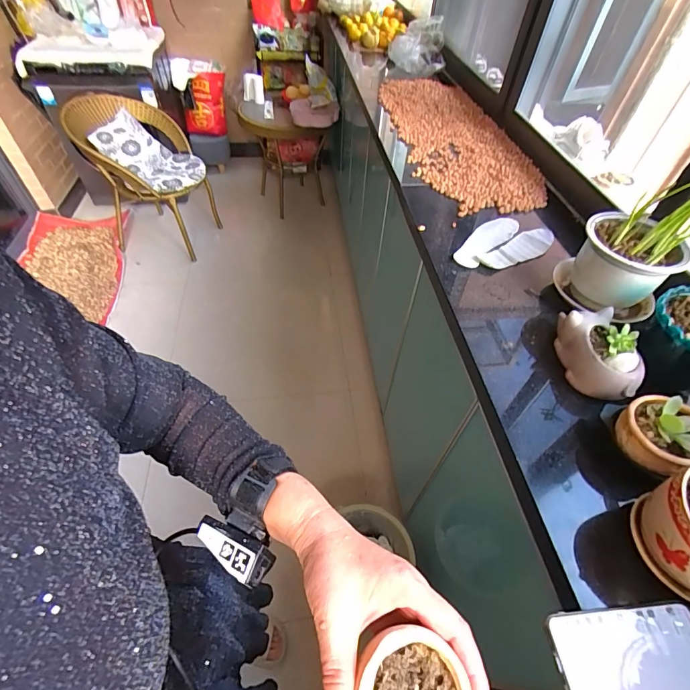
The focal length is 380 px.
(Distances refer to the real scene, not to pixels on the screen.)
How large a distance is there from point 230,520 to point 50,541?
0.532ft

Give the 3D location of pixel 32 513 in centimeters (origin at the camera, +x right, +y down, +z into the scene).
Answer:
(-14.3, 7.7, 17.4)

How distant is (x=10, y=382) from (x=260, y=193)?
240.4 centimetres

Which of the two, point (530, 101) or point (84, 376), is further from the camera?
point (530, 101)

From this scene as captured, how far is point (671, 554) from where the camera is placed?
37.6cm

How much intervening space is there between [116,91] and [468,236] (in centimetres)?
179.8

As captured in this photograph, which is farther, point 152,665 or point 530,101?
point 530,101

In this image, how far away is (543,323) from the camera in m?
0.682

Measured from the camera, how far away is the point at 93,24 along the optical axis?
5.327 feet

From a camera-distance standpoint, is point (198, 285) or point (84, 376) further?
point (198, 285)

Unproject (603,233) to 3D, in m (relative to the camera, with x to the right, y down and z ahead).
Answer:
(0.427, -0.184, 0.625)

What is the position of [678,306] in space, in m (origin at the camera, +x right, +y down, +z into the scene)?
(0.477, -0.055, 0.541)

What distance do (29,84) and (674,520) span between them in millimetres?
2491

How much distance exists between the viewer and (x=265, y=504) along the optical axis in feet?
1.023

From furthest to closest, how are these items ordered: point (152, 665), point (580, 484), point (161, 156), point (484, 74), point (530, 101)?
point (161, 156) > point (484, 74) > point (530, 101) > point (580, 484) > point (152, 665)

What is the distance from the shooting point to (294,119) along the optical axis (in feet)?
6.085

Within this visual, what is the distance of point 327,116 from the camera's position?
1825 mm

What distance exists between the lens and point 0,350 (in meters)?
0.182

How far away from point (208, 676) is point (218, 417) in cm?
26.0

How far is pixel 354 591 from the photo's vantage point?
0.248 meters

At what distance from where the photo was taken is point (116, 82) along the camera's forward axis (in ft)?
5.560

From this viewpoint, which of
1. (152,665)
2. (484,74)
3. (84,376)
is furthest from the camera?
(484,74)

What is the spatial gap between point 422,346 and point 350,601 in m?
1.257
